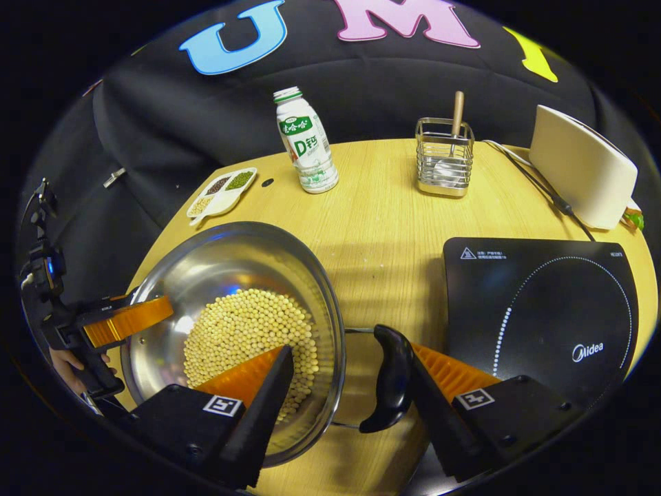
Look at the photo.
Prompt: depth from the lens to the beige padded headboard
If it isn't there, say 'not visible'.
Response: not visible

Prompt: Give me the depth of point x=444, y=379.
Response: about 0.082 m

